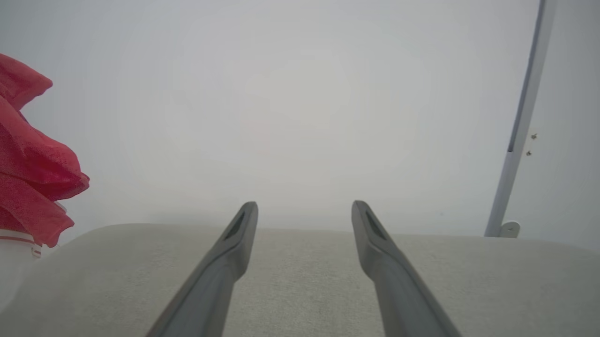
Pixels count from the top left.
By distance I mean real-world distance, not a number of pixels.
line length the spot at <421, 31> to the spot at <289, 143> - 34 centimetres
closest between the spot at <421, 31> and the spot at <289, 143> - The spot at <421, 31>
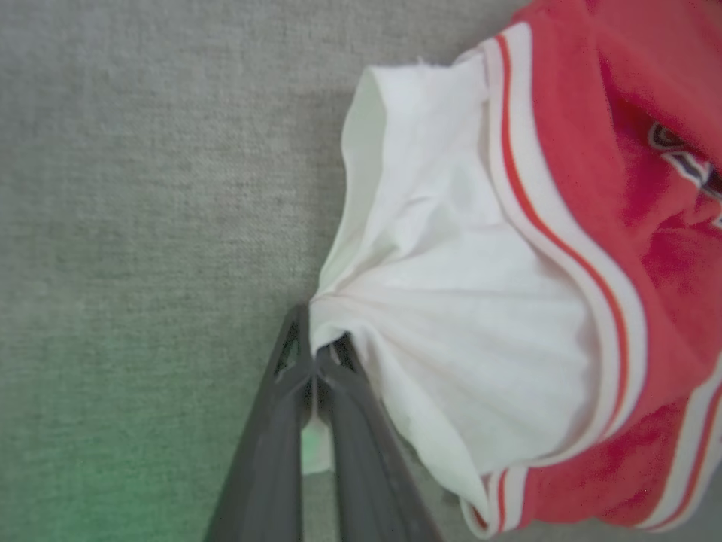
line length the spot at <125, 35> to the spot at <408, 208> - 9 centimetres
